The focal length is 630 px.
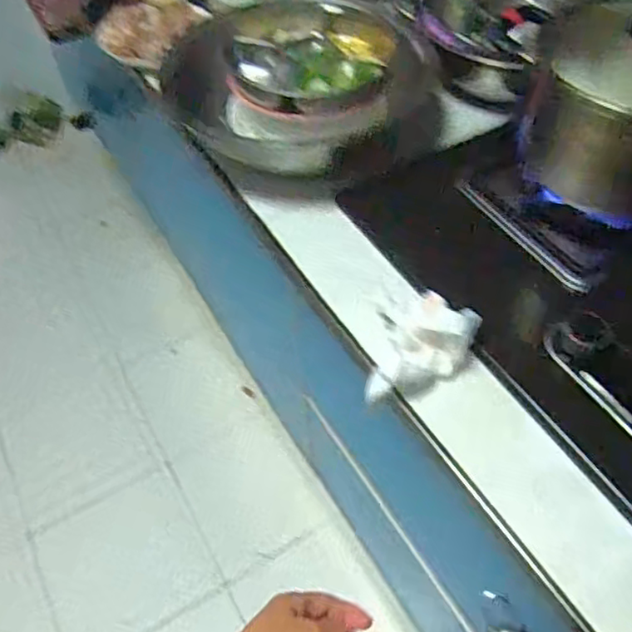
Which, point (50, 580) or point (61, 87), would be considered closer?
point (50, 580)

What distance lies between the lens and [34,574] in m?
1.31

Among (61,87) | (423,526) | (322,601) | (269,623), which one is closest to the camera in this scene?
(269,623)

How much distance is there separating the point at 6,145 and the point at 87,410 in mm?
1183

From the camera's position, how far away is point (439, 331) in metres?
0.59

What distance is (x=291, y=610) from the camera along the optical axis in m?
0.43

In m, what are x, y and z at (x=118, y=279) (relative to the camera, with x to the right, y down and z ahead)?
(-0.548, -0.101, 1.776)

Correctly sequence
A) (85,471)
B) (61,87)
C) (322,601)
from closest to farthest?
(322,601) → (85,471) → (61,87)

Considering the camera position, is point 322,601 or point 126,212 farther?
point 126,212

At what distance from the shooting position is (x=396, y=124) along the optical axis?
0.85m

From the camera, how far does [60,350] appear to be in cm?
161.3

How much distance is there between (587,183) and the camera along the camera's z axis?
0.63 metres

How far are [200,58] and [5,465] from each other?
102.3cm

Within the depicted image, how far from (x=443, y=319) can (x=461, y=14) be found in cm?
56.9

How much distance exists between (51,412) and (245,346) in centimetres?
48.6

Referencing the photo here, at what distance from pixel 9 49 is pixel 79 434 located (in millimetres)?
1350

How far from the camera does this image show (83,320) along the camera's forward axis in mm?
1692

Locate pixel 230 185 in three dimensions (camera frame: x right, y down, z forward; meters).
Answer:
(-0.109, -0.167, 0.809)

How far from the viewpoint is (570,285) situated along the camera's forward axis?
654 millimetres

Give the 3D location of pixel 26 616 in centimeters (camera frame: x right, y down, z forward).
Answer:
(-57.3, 59.5, 129.2)

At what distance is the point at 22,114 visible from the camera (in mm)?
2216

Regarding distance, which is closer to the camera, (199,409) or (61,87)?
(199,409)

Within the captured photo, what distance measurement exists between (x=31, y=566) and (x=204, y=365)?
1.786 ft
